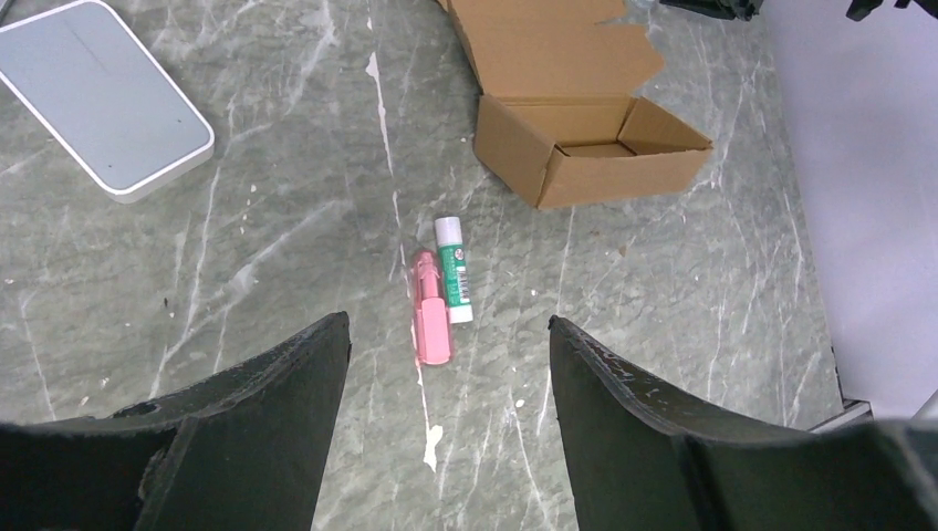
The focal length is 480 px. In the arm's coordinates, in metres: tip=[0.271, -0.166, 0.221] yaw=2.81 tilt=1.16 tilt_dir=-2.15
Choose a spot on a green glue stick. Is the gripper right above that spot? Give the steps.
Green glue stick: at (450, 251)
Spot straight below the gripper: (309, 347)
Error right in the image ~ 0.095 m
Error up in the image ~ 0.076 m
Image right, in the arm's axes = (cos(yaw), sin(yaw)) = (cos(2.81), sin(2.81)) = (-0.946, 0.326)
Image up, in the arm's axes = (-sin(yaw), cos(yaw)) = (-0.326, -0.946)
Move = error right * image right + error up * image up = 0.095 * (-0.946, 0.326) + 0.076 * (-0.326, -0.946) = (-0.115, -0.041) m
New position = tip + move = (0.271, -0.166) + (-0.115, -0.041) = (0.156, -0.207) m
Length of the move = sqrt((-0.115)**2 + (-0.041)**2) = 0.122 m
Lined up (within 0.02 m)? 0.122 >= 0.02, so no
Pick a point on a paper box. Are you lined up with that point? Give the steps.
Paper box: at (581, 144)
Spot straight below the gripper: (309, 347)
Error right in the image ~ 0.234 m
Error up in the image ~ 0.201 m
Image right, in the arm's axes = (cos(yaw), sin(yaw)) = (cos(2.81), sin(2.81)) = (-0.946, 0.326)
Image up, in the arm's axes = (-sin(yaw), cos(yaw)) = (-0.326, -0.946)
Move = error right * image right + error up * image up = 0.234 * (-0.946, 0.326) + 0.201 * (-0.326, -0.946) = (-0.287, -0.114) m
New position = tip + move = (0.271, -0.166) + (-0.287, -0.114) = (-0.016, -0.280) m
Length of the move = sqrt((-0.287)**2 + (-0.114)**2) = 0.309 m
Lined up (within 0.02 m)? 0.309 >= 0.02, so no
